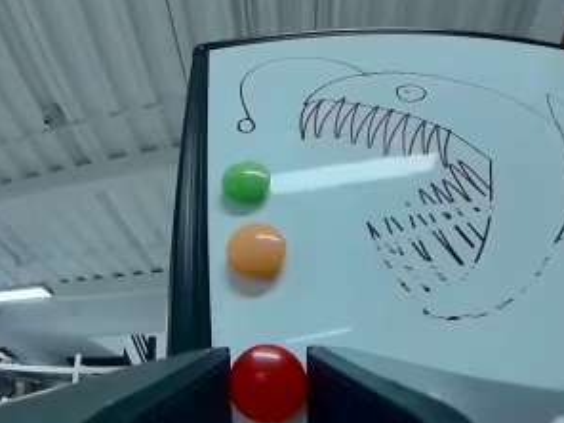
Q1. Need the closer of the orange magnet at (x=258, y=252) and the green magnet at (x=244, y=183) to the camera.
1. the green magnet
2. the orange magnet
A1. 2. the orange magnet

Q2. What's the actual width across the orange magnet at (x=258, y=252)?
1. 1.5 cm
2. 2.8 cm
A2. 2. 2.8 cm

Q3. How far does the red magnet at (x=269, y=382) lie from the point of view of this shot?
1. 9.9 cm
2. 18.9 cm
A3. 1. 9.9 cm

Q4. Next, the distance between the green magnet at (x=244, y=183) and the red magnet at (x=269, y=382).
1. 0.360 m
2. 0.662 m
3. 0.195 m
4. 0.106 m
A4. 4. 0.106 m

